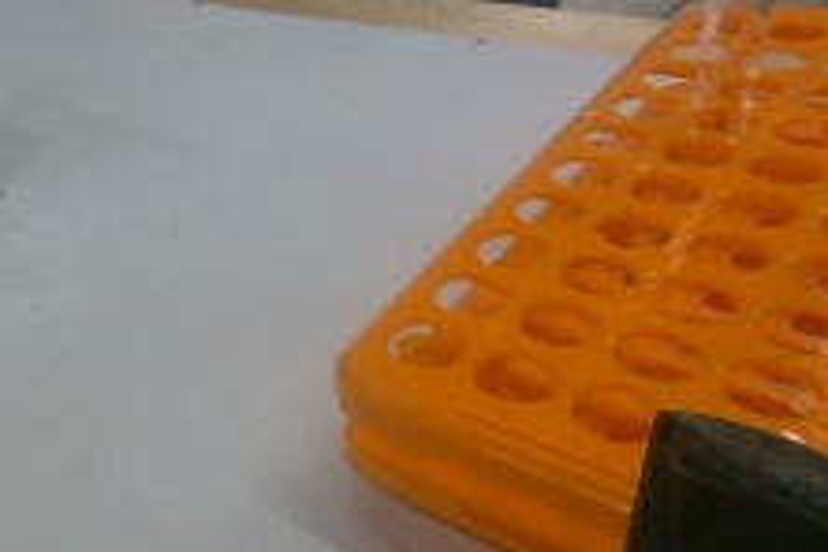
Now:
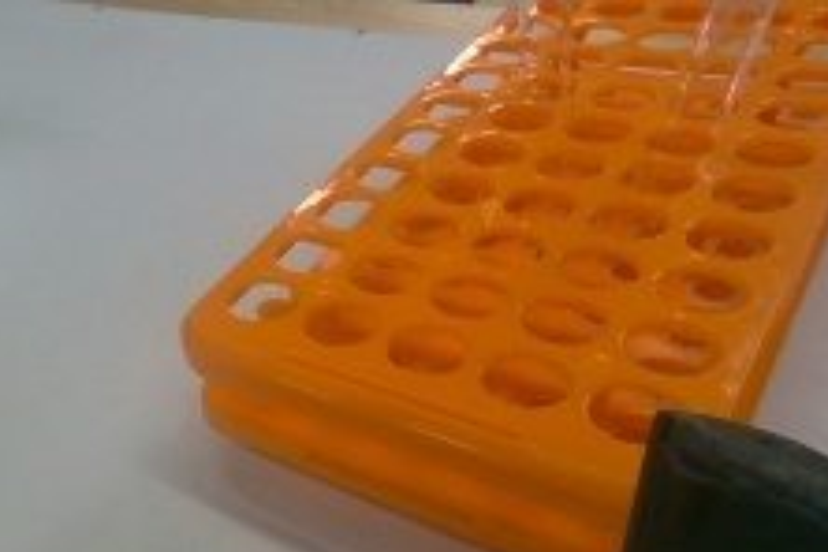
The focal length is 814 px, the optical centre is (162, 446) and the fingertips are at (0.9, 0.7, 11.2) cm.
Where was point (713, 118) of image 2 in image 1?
out of view
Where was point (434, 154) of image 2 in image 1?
[599, 189]
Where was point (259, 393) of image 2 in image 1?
[414, 441]
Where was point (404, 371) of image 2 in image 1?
[591, 435]
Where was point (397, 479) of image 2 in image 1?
[564, 545]
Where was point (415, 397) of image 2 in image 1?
[598, 463]
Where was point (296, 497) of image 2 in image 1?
[440, 550]
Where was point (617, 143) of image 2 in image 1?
[812, 185]
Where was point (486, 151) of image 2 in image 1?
[659, 188]
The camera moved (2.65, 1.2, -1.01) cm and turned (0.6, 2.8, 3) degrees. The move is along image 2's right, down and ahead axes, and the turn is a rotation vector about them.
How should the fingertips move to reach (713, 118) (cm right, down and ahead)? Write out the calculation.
Same point in image 1: out of view, so can't triangulate
Depth by eye ≈ 23.2 cm
Right of the camera ≈ 15.9 cm
Down from the camera ≈ -9.5 cm
Offset = (right, down, depth) - fingertips = (15.9, -9.5, 23.2) - (0.9, 0.7, 11.2) = (15.0, -10.2, 12.0) cm
If I closed now, would that point be between the fingertips? no
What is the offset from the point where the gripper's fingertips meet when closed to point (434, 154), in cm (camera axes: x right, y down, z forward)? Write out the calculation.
Same point in image 1: (599, 189)
Lens distortion: small
With the camera's turn undone = (599, 189) rotated by (-0.6, -2.8, -3) degrees = (534, 184)
Shift in x = 534 - 434 = 100 px
Pixels from centre = 534 - 162 = 372 px
Depth = (focal length * move right - pixels from centre * move ahead) / shift = (814 * 2.65 - 372 * (-1.01)) / 100 = (2157.1 - (-375.72)) / 100 = 2532.82 / 100 = 25.3 cm
Right of the camera = (x - centre x) * depth / focal length = (434 - 162) * 25.3 / 814 = 8.5 cm
Down from the camera = (y - centre y) * depth / focal length = (154 - 446) * 25.3 / 814 = -9.1 cm
Offset = (right, down, depth) - fingertips = (8.5, -9.1, 25.3) - (0.9, 0.7, 11.2) = (7.6, -9.8, 14.1) cm
If I closed now, would that point be between the fingertips? no
